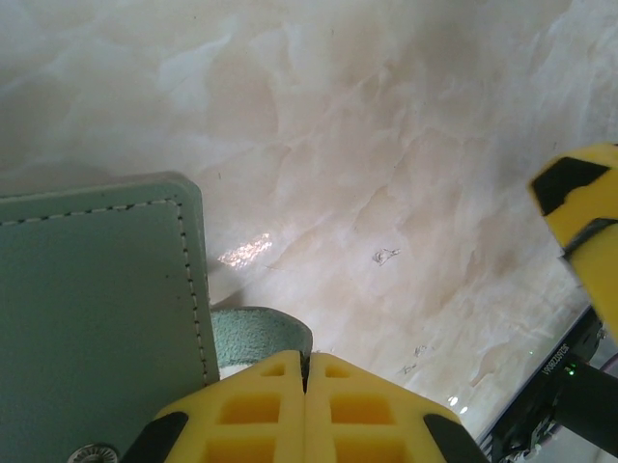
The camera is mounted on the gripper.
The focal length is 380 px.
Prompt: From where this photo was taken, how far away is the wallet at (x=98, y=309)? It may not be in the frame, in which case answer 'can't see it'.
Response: Close to 79 millimetres.

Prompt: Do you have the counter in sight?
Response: yep

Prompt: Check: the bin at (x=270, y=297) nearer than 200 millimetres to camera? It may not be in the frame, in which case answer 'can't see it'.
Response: can't see it

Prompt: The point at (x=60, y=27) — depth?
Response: It's 77 millimetres away.

